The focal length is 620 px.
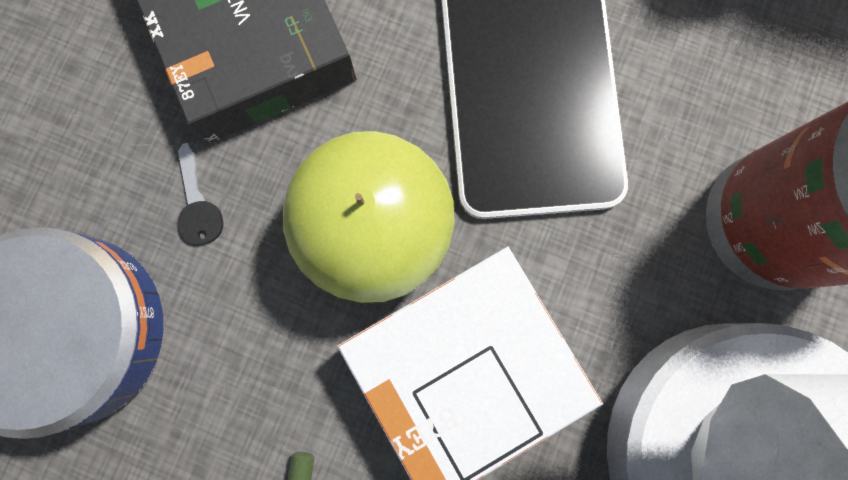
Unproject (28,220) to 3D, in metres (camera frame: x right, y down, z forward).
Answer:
(-0.185, -0.009, 0.289)

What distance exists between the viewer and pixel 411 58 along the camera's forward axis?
299mm

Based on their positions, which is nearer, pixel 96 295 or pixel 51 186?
pixel 96 295

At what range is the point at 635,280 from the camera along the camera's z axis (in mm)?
284

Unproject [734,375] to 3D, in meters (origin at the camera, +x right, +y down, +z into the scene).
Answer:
(0.122, 0.053, 0.244)

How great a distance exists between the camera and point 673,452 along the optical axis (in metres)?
0.240

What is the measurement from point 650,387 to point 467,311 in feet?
0.257

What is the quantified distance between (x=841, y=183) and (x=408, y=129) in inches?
6.86

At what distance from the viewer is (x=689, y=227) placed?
0.287m

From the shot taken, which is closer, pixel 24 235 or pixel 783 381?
pixel 783 381

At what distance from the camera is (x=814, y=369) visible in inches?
9.60

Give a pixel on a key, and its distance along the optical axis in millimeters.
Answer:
[197, 206], 287 millimeters

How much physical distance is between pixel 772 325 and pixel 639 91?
0.121 metres

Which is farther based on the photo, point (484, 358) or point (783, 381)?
point (484, 358)

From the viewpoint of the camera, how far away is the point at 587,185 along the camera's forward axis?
28.2cm

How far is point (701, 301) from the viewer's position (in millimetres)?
283

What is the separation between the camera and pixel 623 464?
0.247m

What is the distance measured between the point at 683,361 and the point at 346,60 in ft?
0.621
